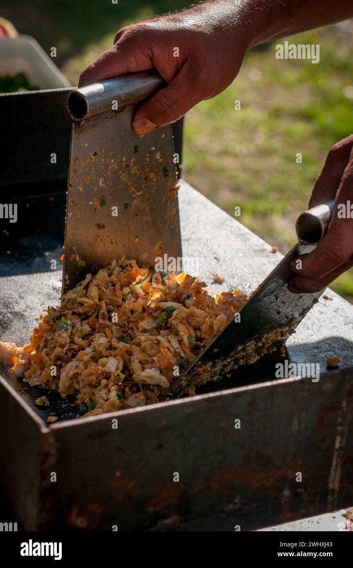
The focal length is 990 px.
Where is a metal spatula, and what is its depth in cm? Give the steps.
Pixel: (118, 180)
Edges: (116, 259), (120, 77)
Span in pixels = sqrt((120 - 116)^2 + (259 - 77)^2) = 182 px
Real span ≈ 17.8 cm
Depth = focal length * real span / span in pixels = 990 * 17.8 / 182 = 96.8 cm
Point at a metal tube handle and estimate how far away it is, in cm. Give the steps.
Pixel: (112, 94)
Edges: (68, 108), (163, 79)
Span in pixels = sqrt((163 - 68)^2 + (108 - 79)^2) = 99 px
Real span ≈ 9.1 cm
Depth = focal length * real span / span in pixels = 990 * 9.1 / 99 = 91.0 cm
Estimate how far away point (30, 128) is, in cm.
113.9
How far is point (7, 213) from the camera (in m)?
1.153
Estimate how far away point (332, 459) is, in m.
0.817
